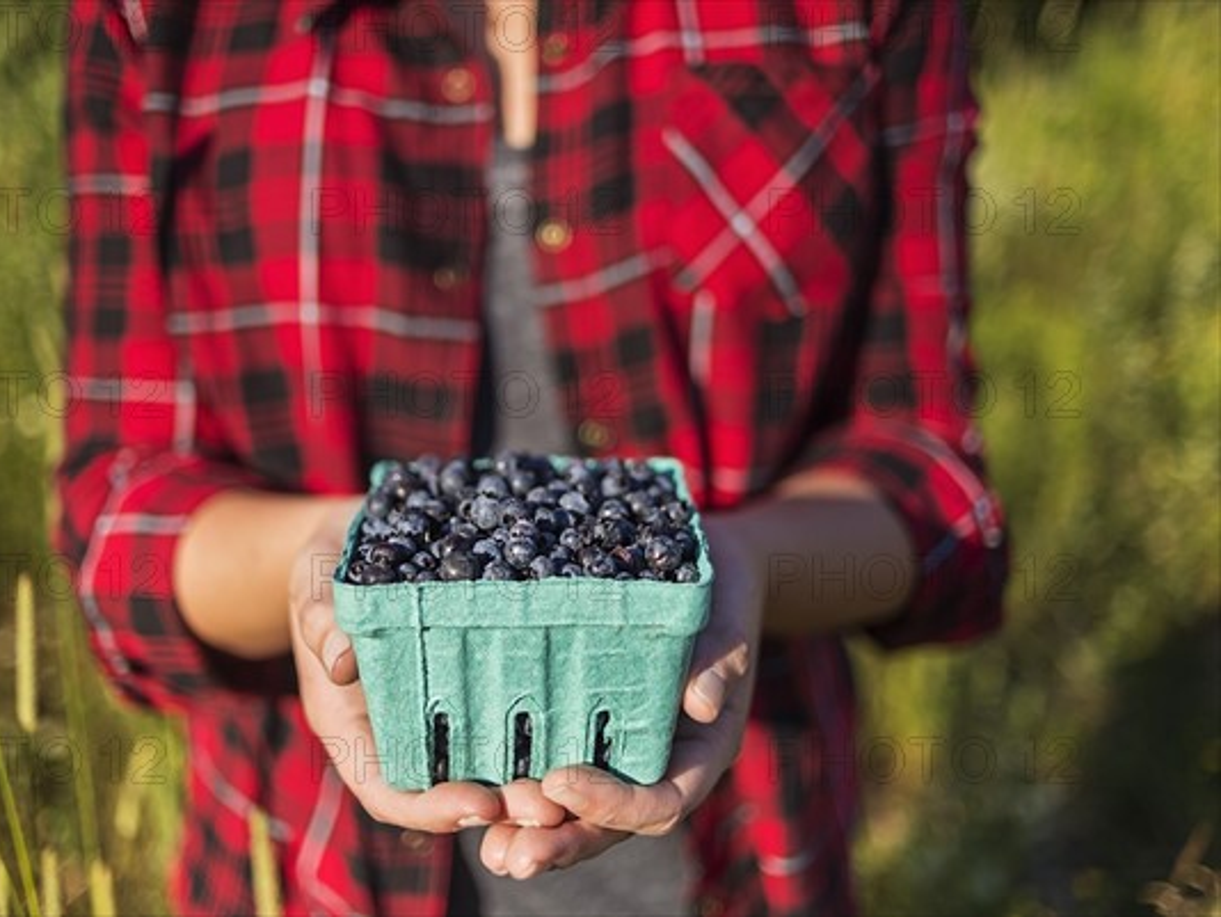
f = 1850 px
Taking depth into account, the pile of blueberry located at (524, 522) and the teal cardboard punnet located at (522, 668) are 4.6 cm apart.
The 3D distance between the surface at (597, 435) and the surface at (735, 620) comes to 14.8 cm.
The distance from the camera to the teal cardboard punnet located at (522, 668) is 57.6 cm.
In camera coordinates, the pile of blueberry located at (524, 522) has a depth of 57.4 cm.
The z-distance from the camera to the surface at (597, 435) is 73.2 cm.
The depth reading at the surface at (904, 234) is 73.1 cm.
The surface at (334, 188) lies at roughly 70.2 cm from the camera.
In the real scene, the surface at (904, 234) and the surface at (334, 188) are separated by 22.5 cm, point to point.
